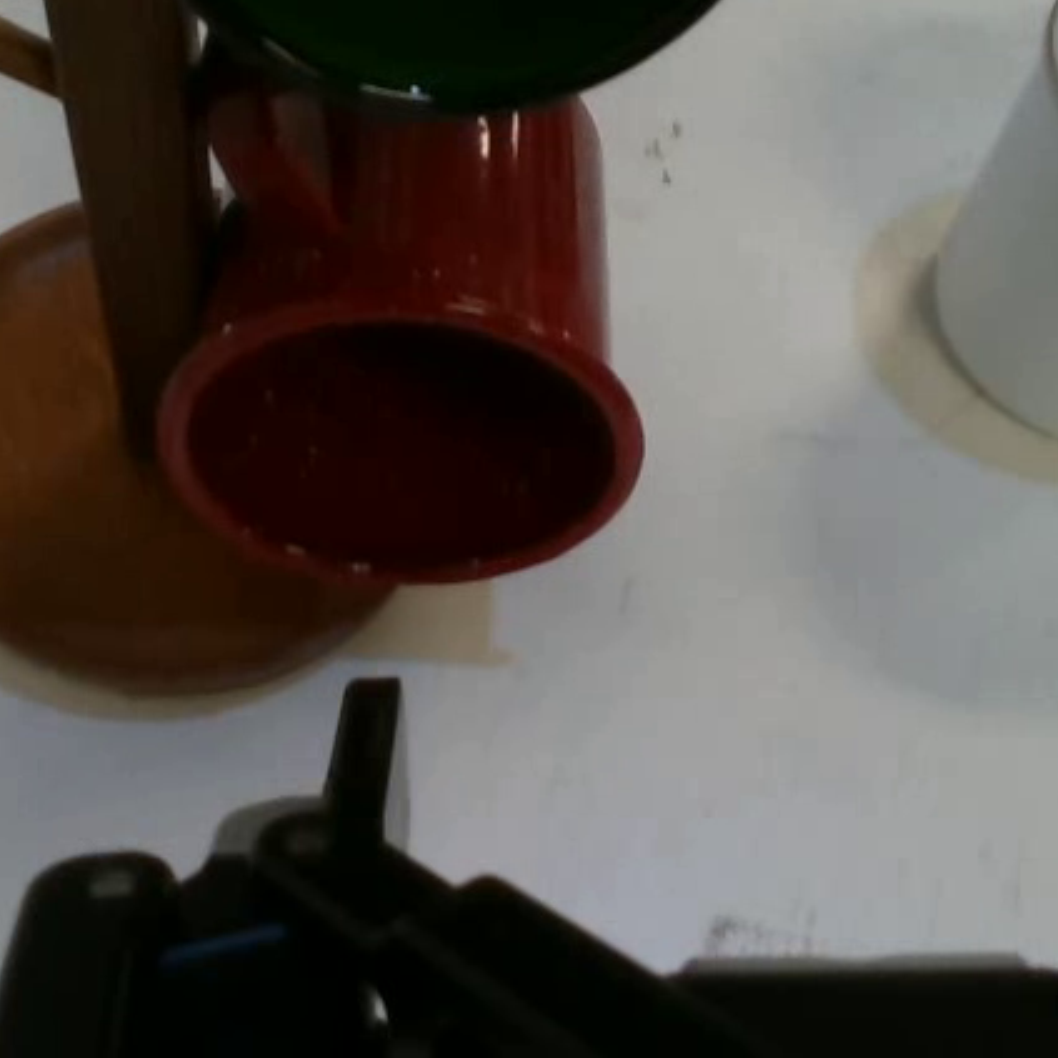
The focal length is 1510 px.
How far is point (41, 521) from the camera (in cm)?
37.6
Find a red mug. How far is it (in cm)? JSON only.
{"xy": [398, 408], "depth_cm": 37.0}
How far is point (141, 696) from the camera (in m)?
0.372
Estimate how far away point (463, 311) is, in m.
0.282
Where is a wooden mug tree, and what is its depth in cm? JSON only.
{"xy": [26, 496], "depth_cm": 37.9}
